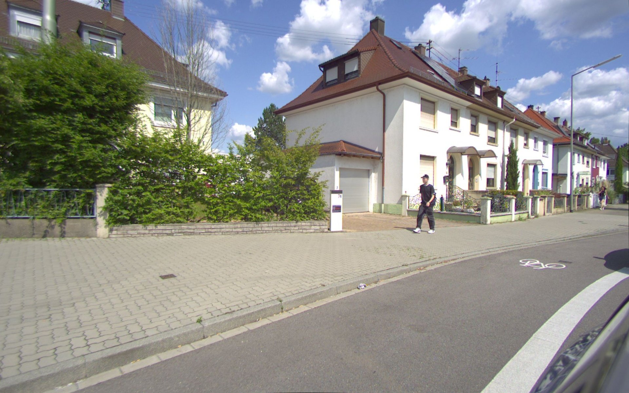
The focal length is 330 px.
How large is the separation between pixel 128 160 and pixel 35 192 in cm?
223

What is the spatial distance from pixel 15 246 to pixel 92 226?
1.42 meters

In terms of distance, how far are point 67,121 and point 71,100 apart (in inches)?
27.4

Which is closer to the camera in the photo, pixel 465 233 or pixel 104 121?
pixel 104 121

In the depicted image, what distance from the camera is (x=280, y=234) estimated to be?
27.7ft

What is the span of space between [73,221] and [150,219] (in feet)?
5.55

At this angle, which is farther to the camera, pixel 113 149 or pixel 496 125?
pixel 496 125

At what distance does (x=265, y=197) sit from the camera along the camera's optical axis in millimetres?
8899

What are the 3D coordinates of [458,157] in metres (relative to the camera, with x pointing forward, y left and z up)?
(19.08, -8.70, 2.01)

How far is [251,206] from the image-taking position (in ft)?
29.0

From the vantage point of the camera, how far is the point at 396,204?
15644mm

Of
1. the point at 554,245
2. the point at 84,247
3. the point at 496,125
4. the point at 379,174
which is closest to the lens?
the point at 84,247

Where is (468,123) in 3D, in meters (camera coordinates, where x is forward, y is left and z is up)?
(19.51, -9.47, 3.99)

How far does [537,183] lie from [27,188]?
3417 centimetres

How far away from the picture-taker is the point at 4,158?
26.6 ft

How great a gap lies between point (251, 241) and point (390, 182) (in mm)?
10169

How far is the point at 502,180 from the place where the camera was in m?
23.1

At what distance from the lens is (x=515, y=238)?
31.8 feet

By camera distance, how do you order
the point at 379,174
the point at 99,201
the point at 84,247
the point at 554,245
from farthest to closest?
the point at 379,174 → the point at 554,245 → the point at 99,201 → the point at 84,247

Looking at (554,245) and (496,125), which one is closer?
(554,245)

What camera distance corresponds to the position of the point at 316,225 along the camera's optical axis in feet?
30.1

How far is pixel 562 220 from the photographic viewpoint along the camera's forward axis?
546 inches

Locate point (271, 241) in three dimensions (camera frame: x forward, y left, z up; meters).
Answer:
(7.53, 0.91, -1.08)
